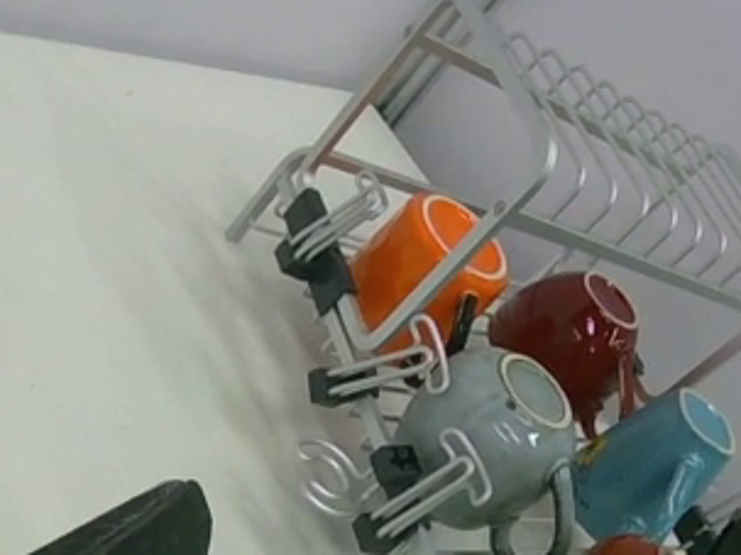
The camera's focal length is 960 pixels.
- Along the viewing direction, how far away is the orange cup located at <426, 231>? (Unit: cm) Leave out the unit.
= 59.1
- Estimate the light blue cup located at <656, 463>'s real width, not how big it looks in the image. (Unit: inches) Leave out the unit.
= 3.0
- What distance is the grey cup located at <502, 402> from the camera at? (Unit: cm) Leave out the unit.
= 52.2
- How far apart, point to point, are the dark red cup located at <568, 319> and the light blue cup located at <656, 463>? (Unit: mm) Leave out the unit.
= 134
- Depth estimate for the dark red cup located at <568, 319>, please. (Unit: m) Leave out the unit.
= 0.697
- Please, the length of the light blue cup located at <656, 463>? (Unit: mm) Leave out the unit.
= 118
